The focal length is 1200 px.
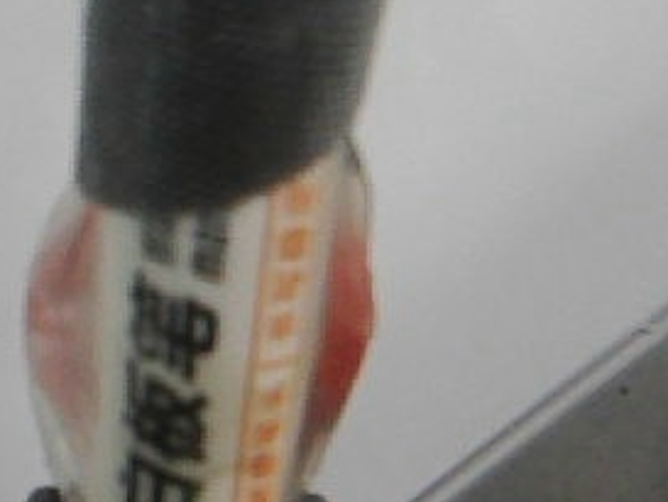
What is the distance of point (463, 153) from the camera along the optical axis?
309 mm

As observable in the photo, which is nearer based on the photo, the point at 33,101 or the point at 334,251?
the point at 334,251

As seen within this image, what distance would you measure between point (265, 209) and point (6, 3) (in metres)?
0.148

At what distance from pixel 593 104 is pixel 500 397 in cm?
10.9

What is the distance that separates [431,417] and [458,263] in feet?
0.208

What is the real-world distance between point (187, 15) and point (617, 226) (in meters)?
0.307

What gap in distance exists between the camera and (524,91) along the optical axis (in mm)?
308

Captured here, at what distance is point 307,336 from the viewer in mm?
90

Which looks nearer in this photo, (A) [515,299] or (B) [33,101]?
(B) [33,101]

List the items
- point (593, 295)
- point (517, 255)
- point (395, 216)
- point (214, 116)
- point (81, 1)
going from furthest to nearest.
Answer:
point (593, 295)
point (517, 255)
point (395, 216)
point (81, 1)
point (214, 116)

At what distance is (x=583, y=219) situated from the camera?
1.165ft

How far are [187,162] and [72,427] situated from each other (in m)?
0.030

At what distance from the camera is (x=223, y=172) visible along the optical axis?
0.080 metres

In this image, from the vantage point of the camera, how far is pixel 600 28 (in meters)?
0.308

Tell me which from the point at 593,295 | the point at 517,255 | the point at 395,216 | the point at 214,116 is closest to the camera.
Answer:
the point at 214,116

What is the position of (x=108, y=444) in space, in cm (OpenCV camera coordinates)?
(-1.8, 1.5, 9.4)

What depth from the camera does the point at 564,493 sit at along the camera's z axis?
3.634ft

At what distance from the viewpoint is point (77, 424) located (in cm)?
9.7

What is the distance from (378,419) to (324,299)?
275 millimetres

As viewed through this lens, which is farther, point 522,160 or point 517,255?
point 517,255

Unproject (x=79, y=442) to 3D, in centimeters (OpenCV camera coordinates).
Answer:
(-2.1, 1.6, 9.7)

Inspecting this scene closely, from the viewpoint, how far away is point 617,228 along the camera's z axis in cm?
36.8

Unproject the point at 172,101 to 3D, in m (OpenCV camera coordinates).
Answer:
(-0.010, -0.010, 0.077)
